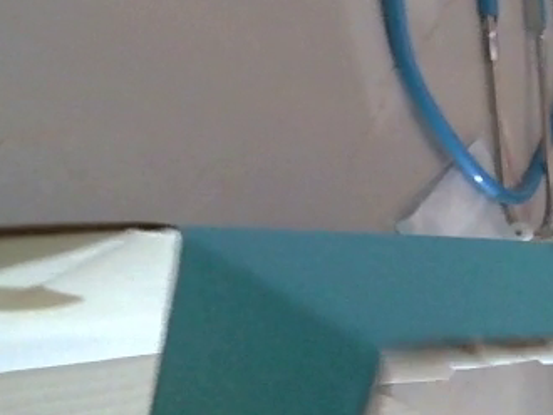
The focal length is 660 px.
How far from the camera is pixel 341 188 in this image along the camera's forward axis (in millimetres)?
267

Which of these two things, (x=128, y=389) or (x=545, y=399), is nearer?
(x=128, y=389)

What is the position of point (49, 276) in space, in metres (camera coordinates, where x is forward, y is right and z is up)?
(0.180, -0.061, -0.019)

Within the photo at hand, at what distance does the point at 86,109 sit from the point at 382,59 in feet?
0.482

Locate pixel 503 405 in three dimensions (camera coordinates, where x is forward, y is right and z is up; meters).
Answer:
(0.353, 0.125, -0.109)

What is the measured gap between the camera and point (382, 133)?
289mm

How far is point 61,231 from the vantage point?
7.25 inches

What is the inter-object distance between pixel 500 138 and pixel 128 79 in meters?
0.233

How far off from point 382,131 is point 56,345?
16.8 cm

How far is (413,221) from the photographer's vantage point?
30.1 centimetres

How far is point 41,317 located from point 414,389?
0.181 meters

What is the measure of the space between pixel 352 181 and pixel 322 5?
0.236ft

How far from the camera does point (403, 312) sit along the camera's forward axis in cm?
6.3

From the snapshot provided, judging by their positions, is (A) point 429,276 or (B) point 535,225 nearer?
(A) point 429,276

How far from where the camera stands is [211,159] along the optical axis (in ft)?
0.732

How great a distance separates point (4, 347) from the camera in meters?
0.170

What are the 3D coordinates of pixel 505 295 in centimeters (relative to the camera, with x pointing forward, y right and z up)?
(8.1, 2.9, -1.1)

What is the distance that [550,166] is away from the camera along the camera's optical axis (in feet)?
1.282

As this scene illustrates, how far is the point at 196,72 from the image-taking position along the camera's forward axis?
22.0 cm

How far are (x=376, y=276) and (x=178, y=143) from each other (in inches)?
6.04

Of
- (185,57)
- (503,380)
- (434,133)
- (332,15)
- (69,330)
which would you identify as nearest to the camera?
(69,330)

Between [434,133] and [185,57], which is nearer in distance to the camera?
[185,57]

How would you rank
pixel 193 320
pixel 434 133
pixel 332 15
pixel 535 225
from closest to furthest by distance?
pixel 193 320 < pixel 332 15 < pixel 434 133 < pixel 535 225
